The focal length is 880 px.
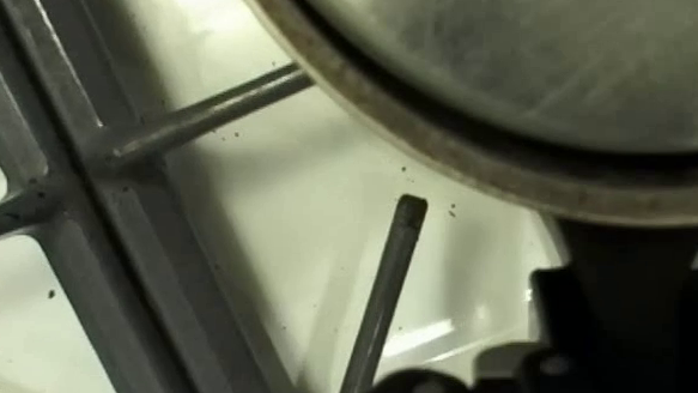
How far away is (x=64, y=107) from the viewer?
244 mm

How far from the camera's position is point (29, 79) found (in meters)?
0.247

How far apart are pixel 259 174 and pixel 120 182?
0.041 m

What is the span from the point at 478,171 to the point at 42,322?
199 mm

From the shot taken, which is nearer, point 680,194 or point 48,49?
point 680,194

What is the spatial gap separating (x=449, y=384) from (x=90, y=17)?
0.561ft

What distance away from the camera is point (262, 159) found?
10.49 inches

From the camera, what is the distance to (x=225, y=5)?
0.259m

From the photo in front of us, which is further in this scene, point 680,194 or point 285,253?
point 285,253

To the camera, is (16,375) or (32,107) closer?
(32,107)

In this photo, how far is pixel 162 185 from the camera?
0.248 meters

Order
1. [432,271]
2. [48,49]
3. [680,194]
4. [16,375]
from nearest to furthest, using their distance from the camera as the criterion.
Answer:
[680,194] < [48,49] < [432,271] < [16,375]

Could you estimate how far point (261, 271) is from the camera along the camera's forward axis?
0.890ft

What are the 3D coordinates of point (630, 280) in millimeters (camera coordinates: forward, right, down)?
(137, 45, 14)

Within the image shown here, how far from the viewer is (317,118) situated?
0.263 metres

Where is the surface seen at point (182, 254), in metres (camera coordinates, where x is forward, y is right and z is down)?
(0.250, -0.045, 0.016)

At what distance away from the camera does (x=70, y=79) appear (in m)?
0.243

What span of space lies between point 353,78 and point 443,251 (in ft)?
0.467

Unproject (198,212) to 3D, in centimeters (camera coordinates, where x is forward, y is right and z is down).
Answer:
(27.1, -4.4, 0.5)

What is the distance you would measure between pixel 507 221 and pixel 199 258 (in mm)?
89

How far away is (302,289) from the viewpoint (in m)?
0.270

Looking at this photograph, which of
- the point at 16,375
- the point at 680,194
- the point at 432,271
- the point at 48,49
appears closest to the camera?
the point at 680,194

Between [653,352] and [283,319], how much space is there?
0.154 m
